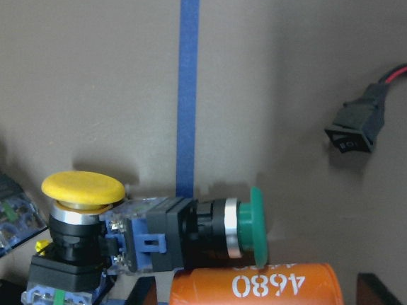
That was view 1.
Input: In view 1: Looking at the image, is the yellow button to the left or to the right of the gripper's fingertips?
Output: left
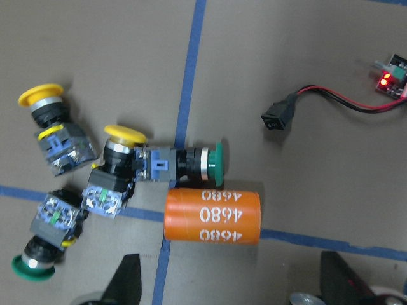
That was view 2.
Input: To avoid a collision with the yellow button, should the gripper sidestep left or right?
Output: right
